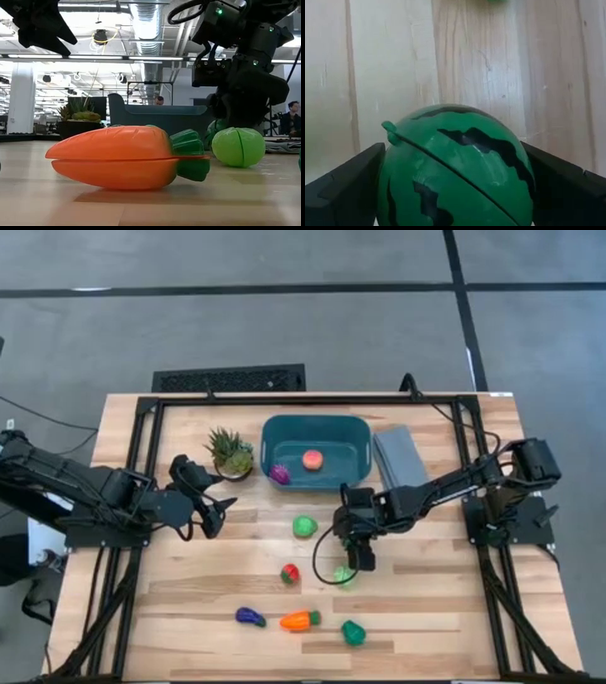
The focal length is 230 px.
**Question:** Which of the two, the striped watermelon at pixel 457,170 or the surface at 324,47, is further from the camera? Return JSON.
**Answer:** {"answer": "surface at 324,47"}

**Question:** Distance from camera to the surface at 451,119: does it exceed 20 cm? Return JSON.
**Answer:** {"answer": false}

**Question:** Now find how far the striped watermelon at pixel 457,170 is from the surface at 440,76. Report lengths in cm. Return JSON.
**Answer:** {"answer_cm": 6.4}

